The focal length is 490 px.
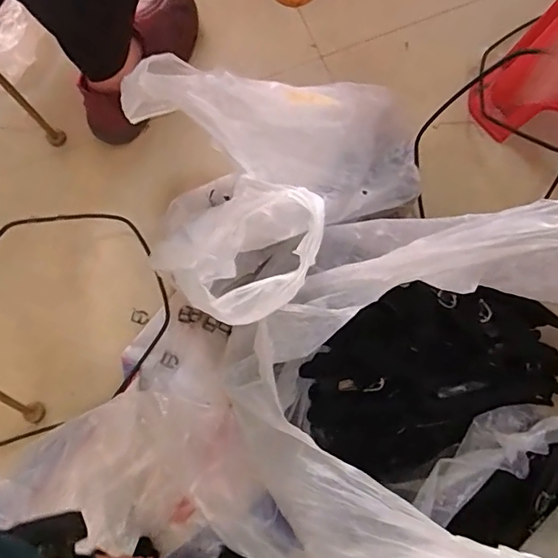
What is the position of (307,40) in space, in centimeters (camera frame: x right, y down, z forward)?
(4.0, -34.2, 70.9)

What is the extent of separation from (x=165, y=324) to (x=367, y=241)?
12.51 inches

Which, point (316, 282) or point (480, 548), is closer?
point (480, 548)

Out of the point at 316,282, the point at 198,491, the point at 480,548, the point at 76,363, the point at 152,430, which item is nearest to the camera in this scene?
the point at 480,548

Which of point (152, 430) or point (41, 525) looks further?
point (152, 430)

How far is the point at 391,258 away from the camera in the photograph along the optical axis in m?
0.306

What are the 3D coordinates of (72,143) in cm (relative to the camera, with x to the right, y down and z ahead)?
(-28.5, -18.6, 68.2)

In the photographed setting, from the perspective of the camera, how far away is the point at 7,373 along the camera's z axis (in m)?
0.606

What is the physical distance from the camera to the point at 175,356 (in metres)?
0.612

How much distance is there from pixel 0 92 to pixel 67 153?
0.379 feet

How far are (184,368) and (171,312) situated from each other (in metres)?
0.073

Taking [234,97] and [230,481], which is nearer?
[234,97]

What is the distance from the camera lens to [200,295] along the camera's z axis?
32.5 cm

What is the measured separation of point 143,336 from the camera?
0.620 m

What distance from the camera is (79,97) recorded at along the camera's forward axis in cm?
68.9

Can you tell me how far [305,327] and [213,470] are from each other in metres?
0.217

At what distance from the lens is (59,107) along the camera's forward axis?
691mm

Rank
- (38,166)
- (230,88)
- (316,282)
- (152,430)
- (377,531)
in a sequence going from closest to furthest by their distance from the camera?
(377,531) → (316,282) → (230,88) → (152,430) → (38,166)

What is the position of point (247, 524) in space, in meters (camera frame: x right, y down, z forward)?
(-0.034, 0.262, 0.526)

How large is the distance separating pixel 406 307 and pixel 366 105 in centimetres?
21.3

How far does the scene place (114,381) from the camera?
24.09 inches

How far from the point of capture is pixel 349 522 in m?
0.237

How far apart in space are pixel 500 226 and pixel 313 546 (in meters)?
0.192
